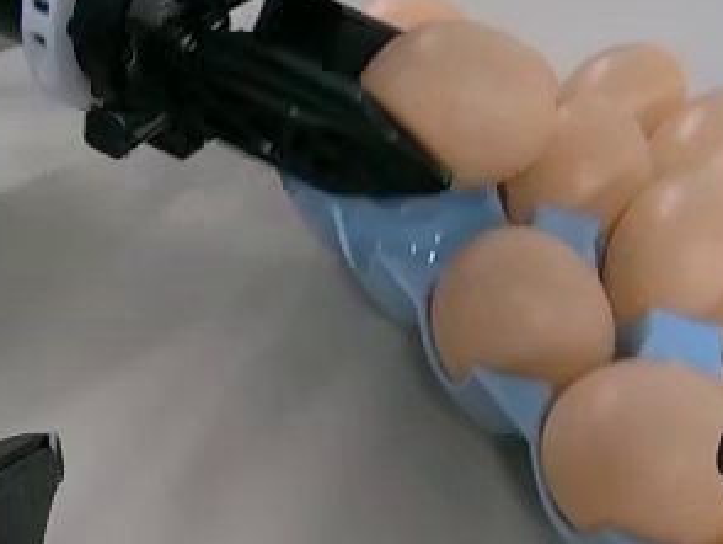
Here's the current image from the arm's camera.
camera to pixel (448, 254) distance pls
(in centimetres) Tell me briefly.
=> Along the camera's viewing axis, pixel (448, 254) is 24 cm out.
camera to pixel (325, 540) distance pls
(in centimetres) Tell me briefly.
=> Along the camera's viewing axis, pixel (325, 540) is 21 cm out.
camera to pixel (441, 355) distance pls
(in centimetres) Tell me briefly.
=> Along the camera's viewing axis, pixel (441, 355) is 23 cm out.
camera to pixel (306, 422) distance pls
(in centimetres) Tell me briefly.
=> Along the camera's viewing axis, pixel (306, 422) is 24 cm out.
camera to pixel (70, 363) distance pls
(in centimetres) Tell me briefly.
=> Along the camera's viewing axis, pixel (70, 363) is 25 cm out.
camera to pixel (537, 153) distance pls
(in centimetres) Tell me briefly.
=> Along the camera's viewing axis, pixel (537, 153) is 27 cm out.
